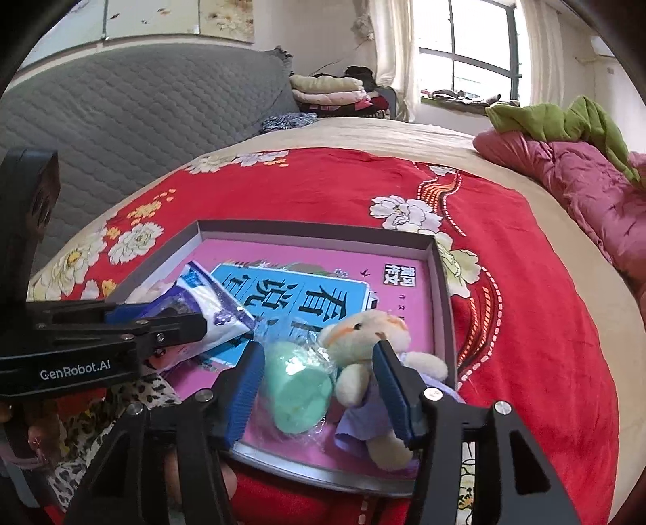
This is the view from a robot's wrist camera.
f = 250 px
Between the spot at 273,376 and the spot at 449,242, which is at greater depth? spot at 449,242
Which is closest to the camera between the spot at 236,234 and the spot at 196,199? spot at 236,234
Nearer to camera: the spot at 262,395, or the spot at 451,216? spot at 262,395
distance camera the spot at 360,170
Use inches. Just the number. 17.2
Give me the direct distance from the spot at 449,242 to the spot at 273,376. Use inches. Just the number. 9.8
